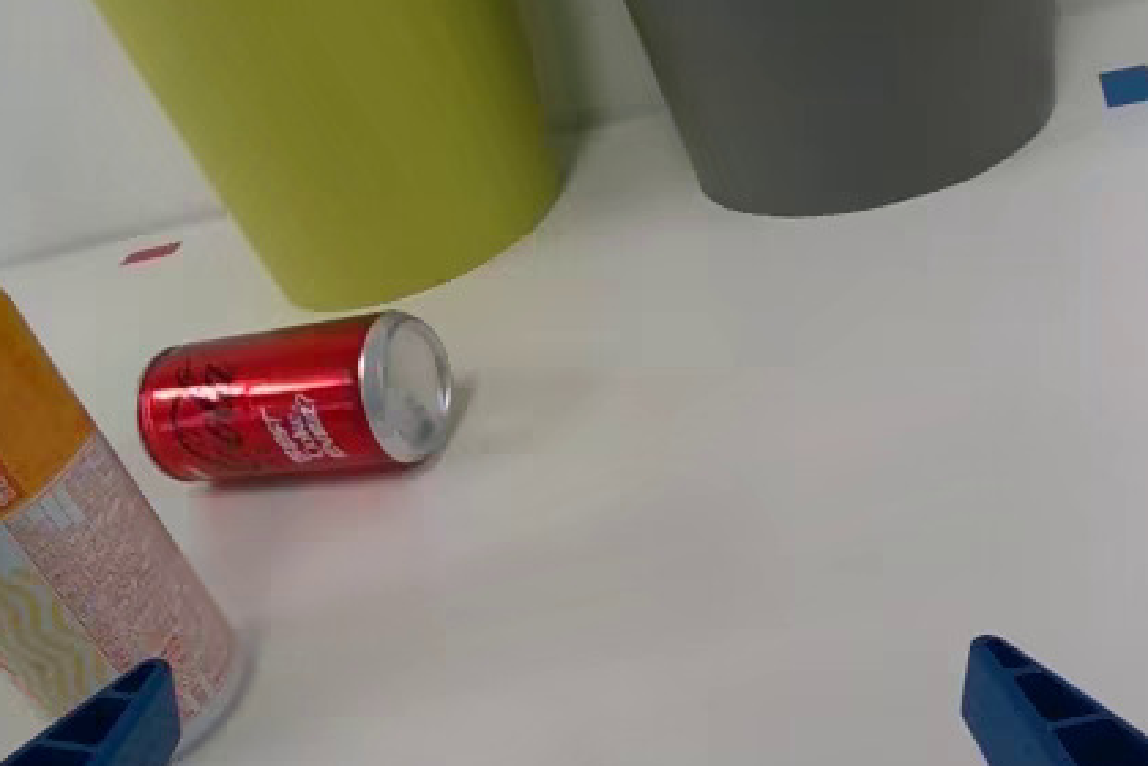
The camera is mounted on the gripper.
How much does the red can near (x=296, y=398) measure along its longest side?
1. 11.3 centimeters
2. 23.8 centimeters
1
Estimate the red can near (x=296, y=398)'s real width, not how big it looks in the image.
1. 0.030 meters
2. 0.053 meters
2
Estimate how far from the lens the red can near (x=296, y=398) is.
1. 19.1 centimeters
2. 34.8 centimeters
2
